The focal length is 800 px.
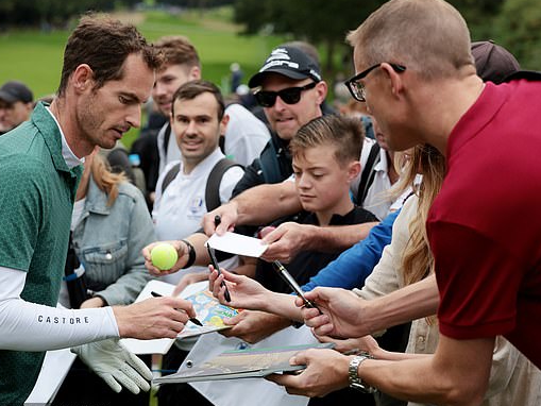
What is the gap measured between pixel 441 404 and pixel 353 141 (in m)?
2.47

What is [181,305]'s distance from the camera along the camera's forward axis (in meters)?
3.50

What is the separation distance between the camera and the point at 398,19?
103 inches

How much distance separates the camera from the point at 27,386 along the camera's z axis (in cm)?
357

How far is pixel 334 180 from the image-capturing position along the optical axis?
4.79 metres

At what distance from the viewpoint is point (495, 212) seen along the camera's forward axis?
7.52ft

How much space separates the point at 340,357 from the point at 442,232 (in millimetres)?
1050

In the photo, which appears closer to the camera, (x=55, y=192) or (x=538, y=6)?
(x=55, y=192)

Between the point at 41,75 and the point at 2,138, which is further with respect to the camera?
the point at 41,75

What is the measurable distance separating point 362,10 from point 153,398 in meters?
39.2

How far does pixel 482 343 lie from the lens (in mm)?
2504

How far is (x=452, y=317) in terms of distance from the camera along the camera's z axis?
2.48 m

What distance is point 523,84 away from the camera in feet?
8.39

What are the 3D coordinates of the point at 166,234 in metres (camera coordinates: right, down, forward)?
(-0.74, 0.22, 5.74)

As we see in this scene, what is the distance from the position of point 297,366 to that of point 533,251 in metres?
1.34

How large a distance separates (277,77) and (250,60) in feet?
219

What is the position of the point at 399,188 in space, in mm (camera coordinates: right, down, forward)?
(569, -64, 3561)

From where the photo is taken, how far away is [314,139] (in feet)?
16.0

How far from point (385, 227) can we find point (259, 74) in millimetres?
2131

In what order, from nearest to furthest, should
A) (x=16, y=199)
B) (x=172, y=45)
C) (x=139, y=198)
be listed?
(x=16, y=199)
(x=139, y=198)
(x=172, y=45)

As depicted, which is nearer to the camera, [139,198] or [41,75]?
[139,198]

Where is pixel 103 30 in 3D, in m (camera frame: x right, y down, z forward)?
(-0.74, -0.77, 3.56)

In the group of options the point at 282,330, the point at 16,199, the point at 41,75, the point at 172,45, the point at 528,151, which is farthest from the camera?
the point at 41,75
